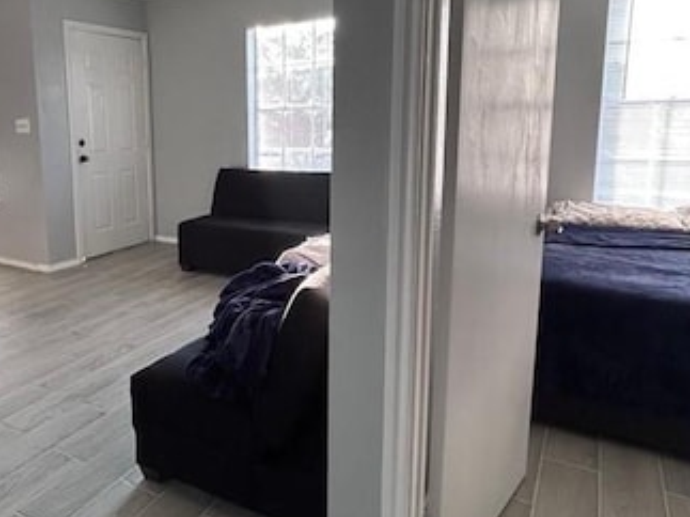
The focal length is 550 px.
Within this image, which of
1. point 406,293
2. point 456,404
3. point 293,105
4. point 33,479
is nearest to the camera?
point 406,293

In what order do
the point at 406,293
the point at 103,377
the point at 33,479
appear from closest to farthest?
the point at 406,293, the point at 33,479, the point at 103,377

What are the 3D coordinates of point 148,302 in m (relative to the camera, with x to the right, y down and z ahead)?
(-1.40, 0.30, 3.74)

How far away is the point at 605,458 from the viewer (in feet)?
7.98

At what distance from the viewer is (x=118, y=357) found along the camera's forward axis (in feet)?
9.47

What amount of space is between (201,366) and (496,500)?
40.1 inches

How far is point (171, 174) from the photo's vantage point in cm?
530

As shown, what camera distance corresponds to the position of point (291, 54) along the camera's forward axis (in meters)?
4.64

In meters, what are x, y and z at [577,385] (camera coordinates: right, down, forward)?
(0.87, 0.48, 2.49)

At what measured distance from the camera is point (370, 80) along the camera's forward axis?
1.18m

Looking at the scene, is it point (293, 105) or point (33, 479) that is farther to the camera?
point (293, 105)

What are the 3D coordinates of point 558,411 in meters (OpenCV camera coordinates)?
(0.82, 0.60, 2.57)

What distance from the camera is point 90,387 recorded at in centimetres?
257

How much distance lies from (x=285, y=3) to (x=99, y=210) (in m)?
2.50

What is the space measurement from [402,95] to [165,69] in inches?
180

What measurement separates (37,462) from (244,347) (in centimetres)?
104

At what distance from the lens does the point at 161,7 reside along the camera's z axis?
4915 mm

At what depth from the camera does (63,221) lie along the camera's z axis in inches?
173

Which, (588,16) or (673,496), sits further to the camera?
(588,16)

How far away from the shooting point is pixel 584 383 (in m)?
2.48

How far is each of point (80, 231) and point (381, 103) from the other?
4.19 m

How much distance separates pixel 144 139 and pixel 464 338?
4555 mm

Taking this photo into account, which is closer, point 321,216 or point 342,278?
point 342,278
